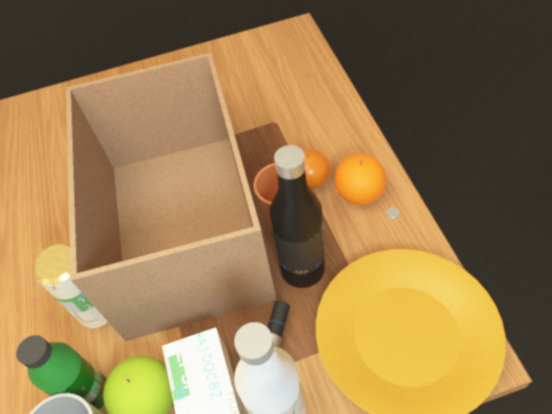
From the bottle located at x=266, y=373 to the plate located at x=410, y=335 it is 26.1cm.
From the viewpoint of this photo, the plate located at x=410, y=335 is 64.6cm away.
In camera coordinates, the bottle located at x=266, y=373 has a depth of 44.9cm.
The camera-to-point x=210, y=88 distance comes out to 76.9cm.
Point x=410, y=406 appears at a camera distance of 59.0cm.
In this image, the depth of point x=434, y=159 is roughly 181.7cm.
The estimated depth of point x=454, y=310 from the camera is 65.7cm.
